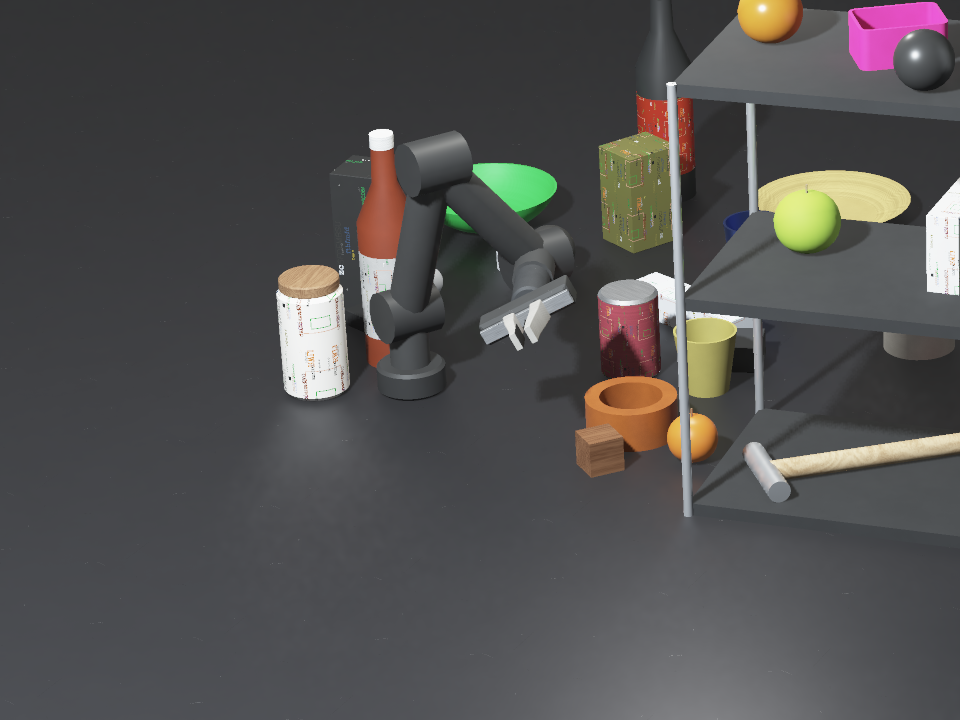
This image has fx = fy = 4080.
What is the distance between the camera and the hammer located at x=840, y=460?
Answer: ~470cm.
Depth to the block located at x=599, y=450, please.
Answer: ~476cm.
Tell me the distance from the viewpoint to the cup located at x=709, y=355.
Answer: ~492cm.
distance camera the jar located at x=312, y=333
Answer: ~497cm.
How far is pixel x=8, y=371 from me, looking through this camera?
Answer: ~515cm.
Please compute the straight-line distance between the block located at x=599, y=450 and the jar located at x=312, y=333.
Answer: ~42cm.
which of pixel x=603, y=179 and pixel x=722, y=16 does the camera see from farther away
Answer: Pixel x=722, y=16.
